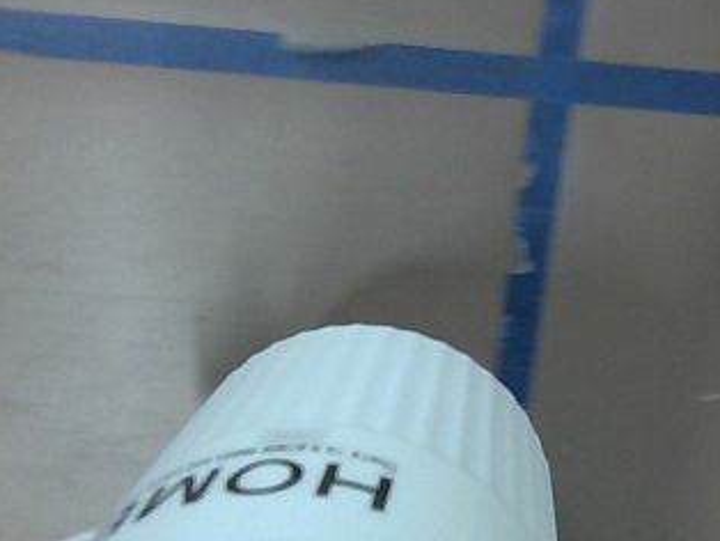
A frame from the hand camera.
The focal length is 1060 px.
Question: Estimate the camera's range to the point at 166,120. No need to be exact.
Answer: 0.26 metres

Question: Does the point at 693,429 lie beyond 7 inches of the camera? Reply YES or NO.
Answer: YES

